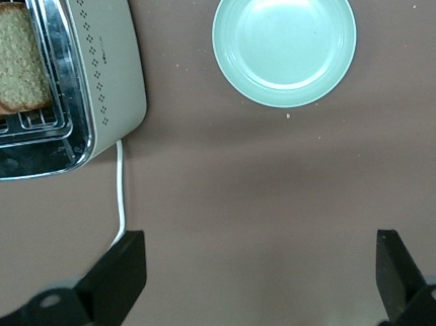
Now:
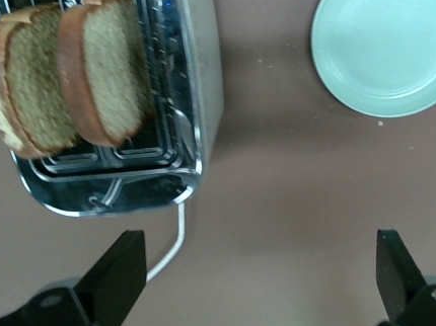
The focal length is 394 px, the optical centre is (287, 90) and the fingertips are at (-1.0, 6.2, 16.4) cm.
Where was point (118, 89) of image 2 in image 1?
[16, 71]
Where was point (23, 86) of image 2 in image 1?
out of view
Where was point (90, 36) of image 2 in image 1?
out of view
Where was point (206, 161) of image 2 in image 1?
[97, 133]
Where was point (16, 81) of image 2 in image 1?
out of view
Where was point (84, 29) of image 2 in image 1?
out of view
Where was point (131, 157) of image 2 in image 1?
[35, 129]
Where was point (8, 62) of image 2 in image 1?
out of view
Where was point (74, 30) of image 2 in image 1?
out of view
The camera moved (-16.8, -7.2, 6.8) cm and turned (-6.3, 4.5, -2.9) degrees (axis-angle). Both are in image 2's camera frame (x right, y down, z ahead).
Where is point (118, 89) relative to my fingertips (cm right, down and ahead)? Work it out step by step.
Same point in image 1: (16, 71)
Lens distortion: small
With the camera's turn undone = (16, 71) rotated by (6.3, -4.5, 2.9) degrees = (-34, 9)
Shift in x = -34 - 118 = -152 px
Pixels from centre = -34 - 287 = -321 px
Depth = (focal length · move right - pixels from centre · move ahead) / shift = (394 · (-16.8) - (-321) · 6.8) / (-152) = (-6619.2 - (-2182.8)) / (-152) = -4436.4 / (-152) = 29.2 cm
Right of the camera = (x - centre x) · depth / focal length = (118 - 287) · 29.2 / 394 = -12.5 cm
Down from the camera = (y - centre y) · depth / focal length = (89 - 90) · 29.2 / 394 = -0.1 cm
Offset = (right, down, depth) - fingertips = (-12.5, -0.1, 29.2) - (-1.0, 6.2, 16.4) = (-11.5, -6.3, 12.8) cm
If I closed now, would that point be between the fingertips? no
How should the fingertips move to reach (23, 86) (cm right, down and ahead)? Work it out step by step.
Same point in image 1: out of view, so can't triangulate
Depth by eye ≈ 25.9 cm
Right of the camera ≈ -17.6 cm
Down from the camera ≈ -0.2 cm
Offset = (right, down, depth) - fingertips = (-17.6, -0.2, 25.9) - (-1.0, 6.2, 16.4) = (-16.6, -6.4, 9.5) cm
If I closed now, would that point be between the fingertips? no
